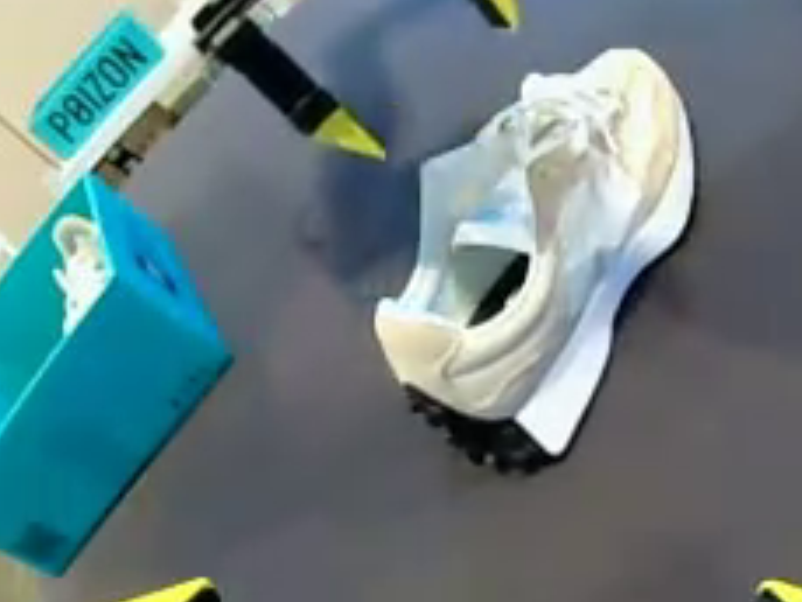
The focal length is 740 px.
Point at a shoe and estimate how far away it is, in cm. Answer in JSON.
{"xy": [562, 201], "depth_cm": 37.9}
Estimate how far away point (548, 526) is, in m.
0.388
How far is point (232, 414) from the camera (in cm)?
59.6
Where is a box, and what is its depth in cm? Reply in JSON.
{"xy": [57, 418], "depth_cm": 55.4}
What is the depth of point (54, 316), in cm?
84.7
